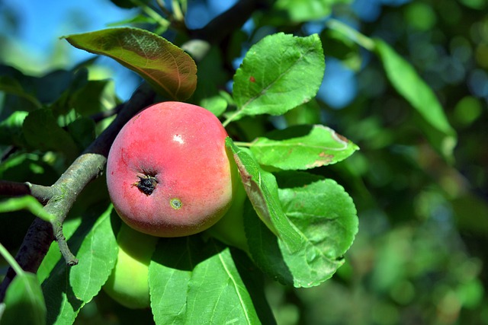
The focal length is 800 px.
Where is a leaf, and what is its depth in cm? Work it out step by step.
Position in the image: (144, 58)
Endpoints: (65, 36), (196, 81)
Span in pixels = sqrt((196 - 65)^2 + (81 - 36)^2) = 139 px
Real span ≈ 7.0 cm
Distance = focal length * real span / span in pixels = 800 * 7.0 / 139 = 40.3 cm
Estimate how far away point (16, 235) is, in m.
0.455
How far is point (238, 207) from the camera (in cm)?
43.5
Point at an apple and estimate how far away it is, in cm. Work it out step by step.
Position in the image: (171, 170)
Endpoints: (160, 235), (183, 103)
Span in pixels = sqrt((183 - 160)^2 + (235 - 103)^2) = 134 px
Real span ≈ 6.7 cm
Distance = focal length * real span / span in pixels = 800 * 6.7 / 134 = 40.0 cm
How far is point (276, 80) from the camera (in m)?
0.446
